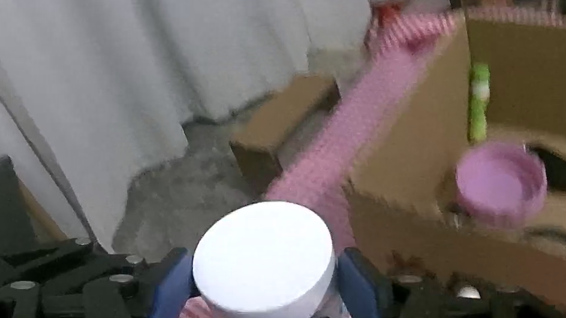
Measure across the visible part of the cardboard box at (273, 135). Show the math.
Physical size ≈ 33.1 cm
Endpoints: (241, 172), (327, 76)
Size in the image = √((327 - 241)² + (172 - 76)²) = 129 px
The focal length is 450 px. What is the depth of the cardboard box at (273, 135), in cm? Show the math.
Depth = focal length · physical size / size in the image = 450 · 33.1 / 129 = 115.5 cm
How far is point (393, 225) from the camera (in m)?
0.235
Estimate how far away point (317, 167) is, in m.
0.438
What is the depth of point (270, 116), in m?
1.087
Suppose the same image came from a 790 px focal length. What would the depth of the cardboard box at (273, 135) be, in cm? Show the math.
Depth = focal length · physical size / size in the image = 790 · 33.1 / 129 = 202.7 cm
